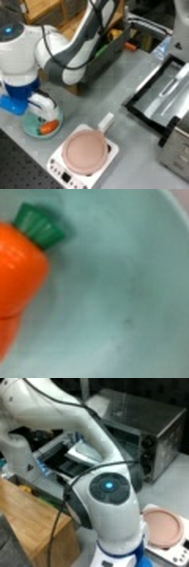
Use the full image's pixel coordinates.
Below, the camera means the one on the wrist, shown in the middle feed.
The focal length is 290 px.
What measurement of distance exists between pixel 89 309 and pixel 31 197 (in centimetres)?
5.9

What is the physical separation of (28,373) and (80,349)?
0.093 ft

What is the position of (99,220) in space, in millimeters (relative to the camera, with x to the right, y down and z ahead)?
(2, -29, 136)

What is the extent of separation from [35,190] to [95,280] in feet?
0.163

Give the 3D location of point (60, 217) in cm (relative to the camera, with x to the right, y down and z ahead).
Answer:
(-1.5, -3.0, 13.4)

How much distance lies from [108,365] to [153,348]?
25 millimetres

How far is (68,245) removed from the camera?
139 mm

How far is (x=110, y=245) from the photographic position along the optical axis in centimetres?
14.0

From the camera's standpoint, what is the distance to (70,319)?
0.149 meters

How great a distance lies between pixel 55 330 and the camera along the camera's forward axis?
5.86 inches

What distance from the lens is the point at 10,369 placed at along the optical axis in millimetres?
147

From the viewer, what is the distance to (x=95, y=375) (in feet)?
0.486

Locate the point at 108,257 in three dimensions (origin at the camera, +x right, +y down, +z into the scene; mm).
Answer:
(7, -13, 142)

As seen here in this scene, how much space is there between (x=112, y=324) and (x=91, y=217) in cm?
5.5

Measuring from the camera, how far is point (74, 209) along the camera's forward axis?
5.25 inches

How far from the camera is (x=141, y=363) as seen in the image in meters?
0.141

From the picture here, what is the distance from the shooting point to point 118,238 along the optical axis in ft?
0.453

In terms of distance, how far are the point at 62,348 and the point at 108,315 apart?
1.15 inches
